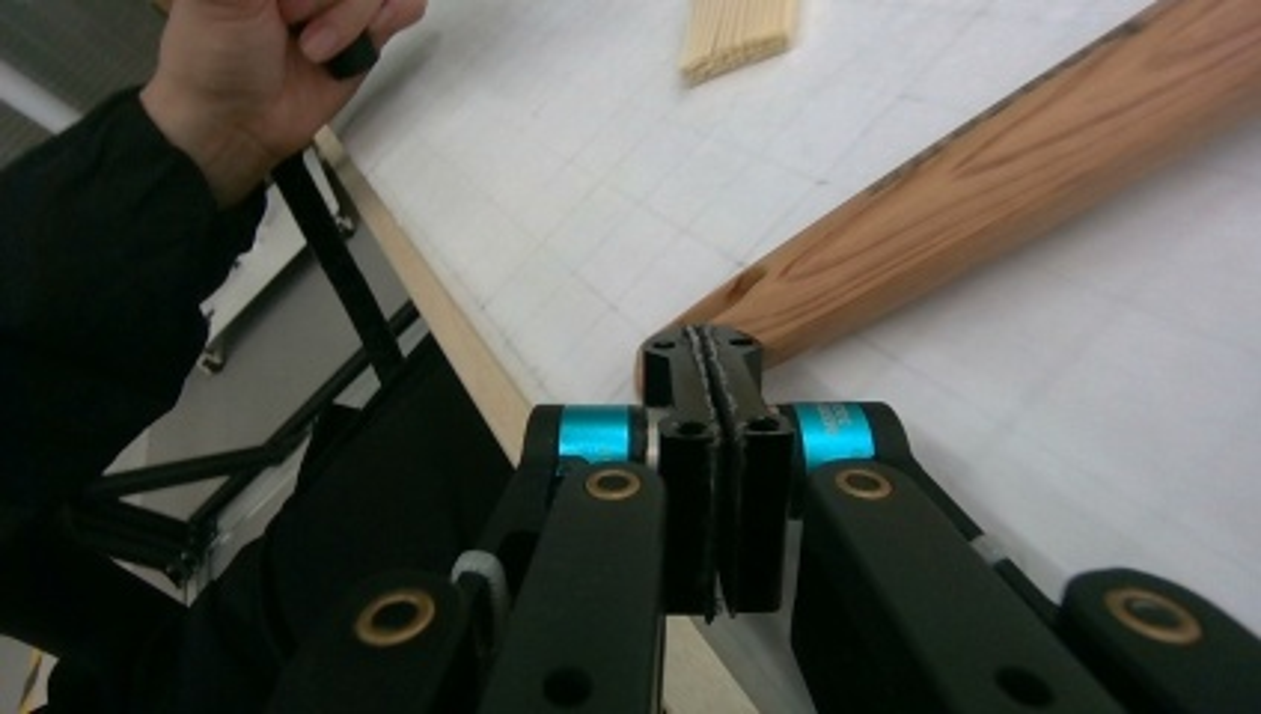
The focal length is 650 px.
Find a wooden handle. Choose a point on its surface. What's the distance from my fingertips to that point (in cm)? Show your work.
Where the fingertips would meet: at (682, 393), depth ≈ 11.2 cm
Wooden handle: at (1161, 81), depth ≈ 8.9 cm
Forward = object depth − fingertip depth = 8.9 − 11.2 = -2.3 cm
Right of the fingertips ≈ 6.5 cm
Down from the fingertips ≈ -4.4 cm
Straight-line distance = √(forward² + right² + down²) = √((-2.3)² + 6.5² + (-4.4)²) = 8.2 cm
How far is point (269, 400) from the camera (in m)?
1.67
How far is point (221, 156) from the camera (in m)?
0.29
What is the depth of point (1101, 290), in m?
0.09
